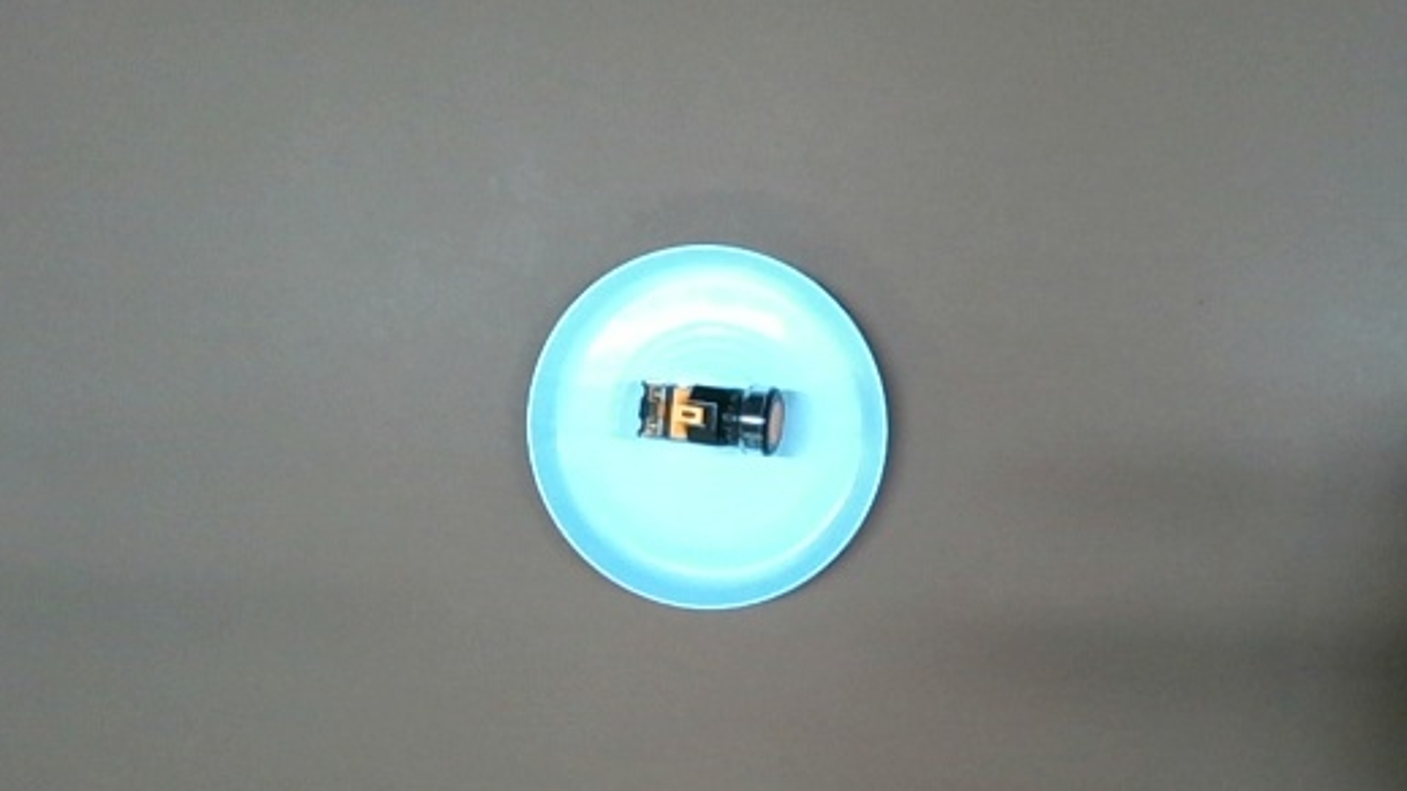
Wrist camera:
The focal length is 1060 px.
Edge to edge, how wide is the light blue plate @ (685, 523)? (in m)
0.186
